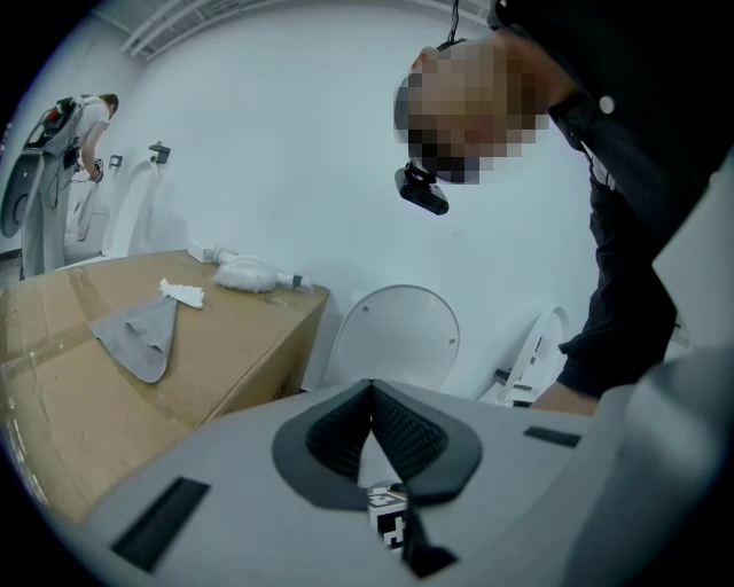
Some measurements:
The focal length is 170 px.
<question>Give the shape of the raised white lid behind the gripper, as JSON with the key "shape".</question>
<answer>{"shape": "oval"}</answer>
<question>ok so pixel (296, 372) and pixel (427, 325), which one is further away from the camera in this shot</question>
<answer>Pixel (296, 372) is deeper.</answer>
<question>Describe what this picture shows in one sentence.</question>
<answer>A gripper's fisheye view shows a white-walled room with raised toilet lids, a cardboard box with a grey cloth on it, a person in dark clothing with a head-mounted device leaning in, and another person in the background.</answer>
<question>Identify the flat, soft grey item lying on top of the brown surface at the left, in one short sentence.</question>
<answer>It is a grey cloth.</answer>
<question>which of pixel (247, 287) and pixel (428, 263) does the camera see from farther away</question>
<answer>Farther: pixel (428, 263)</answer>
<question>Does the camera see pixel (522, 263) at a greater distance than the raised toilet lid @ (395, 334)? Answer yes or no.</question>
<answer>Yes</answer>
